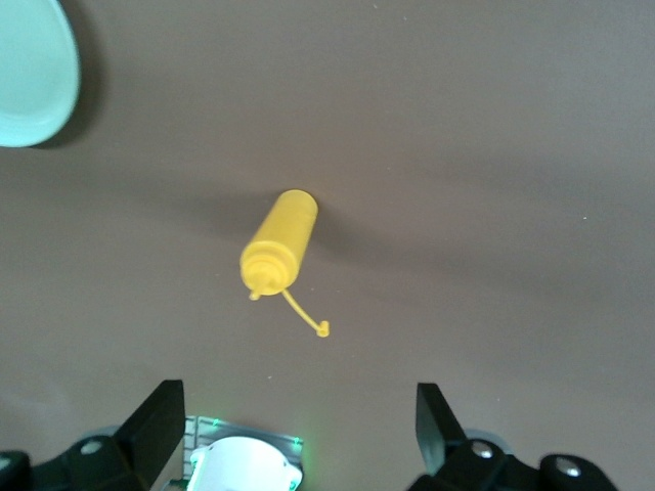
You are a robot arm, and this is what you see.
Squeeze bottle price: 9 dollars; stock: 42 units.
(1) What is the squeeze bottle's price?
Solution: 9 dollars
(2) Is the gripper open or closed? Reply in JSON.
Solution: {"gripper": "open"}
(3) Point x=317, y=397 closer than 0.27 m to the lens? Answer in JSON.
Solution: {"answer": false}
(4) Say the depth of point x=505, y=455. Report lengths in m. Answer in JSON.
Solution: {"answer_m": 0.103}
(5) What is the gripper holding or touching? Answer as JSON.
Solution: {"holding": null, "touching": null}
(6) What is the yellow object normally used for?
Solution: Squeezing out sauces like mustard
